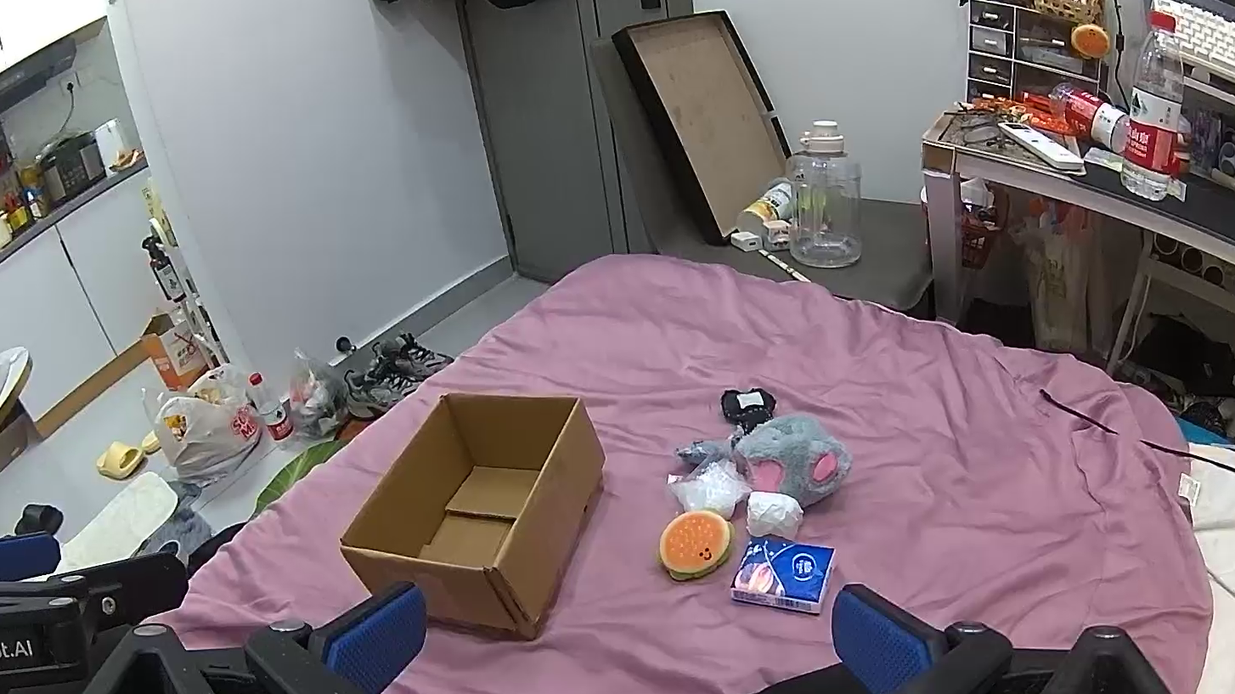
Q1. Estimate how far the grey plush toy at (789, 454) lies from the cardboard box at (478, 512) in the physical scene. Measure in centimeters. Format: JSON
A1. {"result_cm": 29.1}

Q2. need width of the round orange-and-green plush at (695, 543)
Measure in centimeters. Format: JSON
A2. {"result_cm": 6.1}

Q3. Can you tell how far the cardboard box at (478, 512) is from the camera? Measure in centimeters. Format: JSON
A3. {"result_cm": 58.9}

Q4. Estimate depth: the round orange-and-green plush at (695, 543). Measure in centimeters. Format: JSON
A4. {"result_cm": 48.2}

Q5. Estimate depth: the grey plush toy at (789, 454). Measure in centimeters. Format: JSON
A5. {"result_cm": 49.8}

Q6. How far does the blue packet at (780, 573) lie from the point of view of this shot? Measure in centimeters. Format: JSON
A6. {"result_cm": 45.4}

